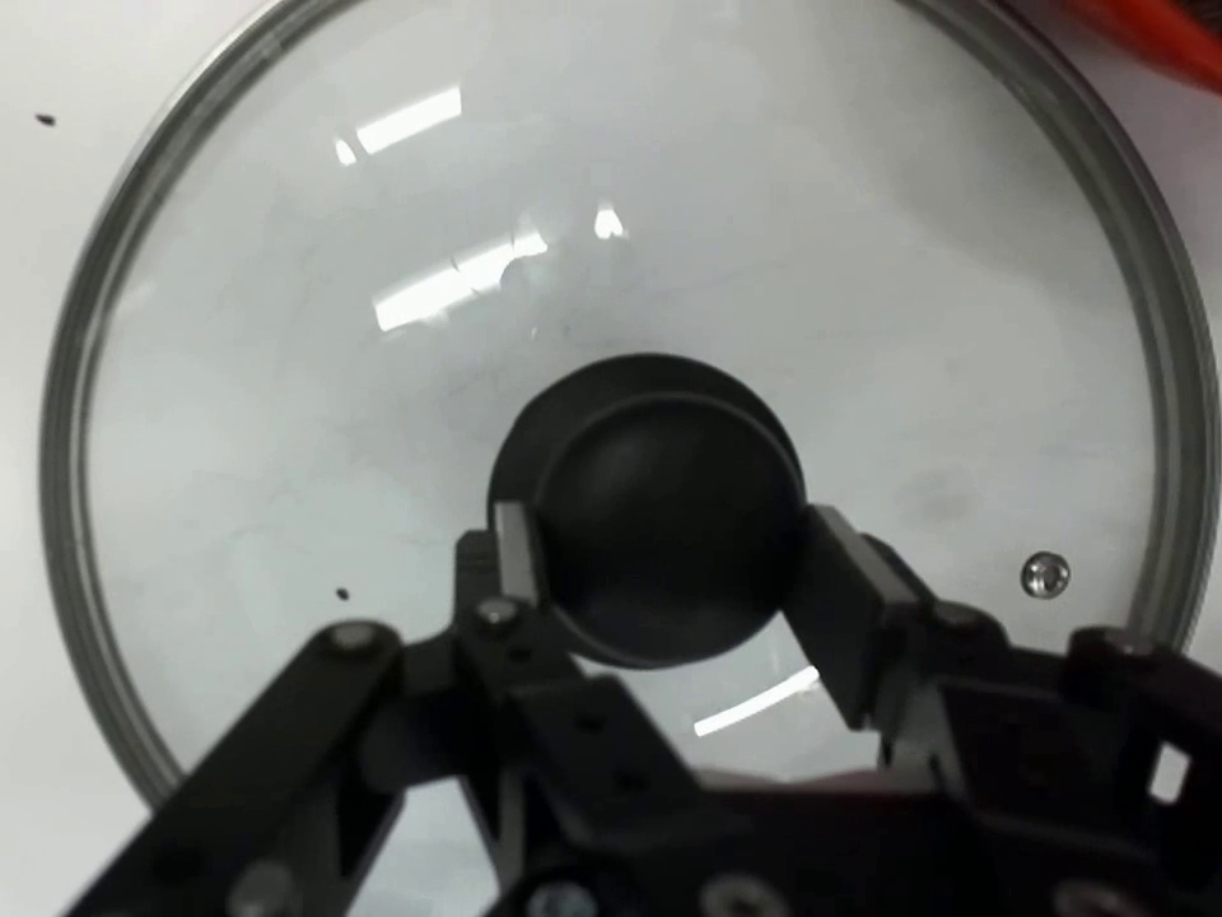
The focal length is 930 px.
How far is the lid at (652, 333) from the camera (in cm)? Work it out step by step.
Actual size ≈ 24.6 cm
Edge pixels: (46, 427), (1182, 251)
Apparent size = sqrt((1182 - 46)^2 + (427 - 251)^2) = 1150 px
Depth = focal length * actual size / apparent size = 930 * 24.6 / 1150 = 19.9 cm
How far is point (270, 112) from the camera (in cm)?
19.5
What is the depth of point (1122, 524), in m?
0.21
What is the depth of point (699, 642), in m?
0.16
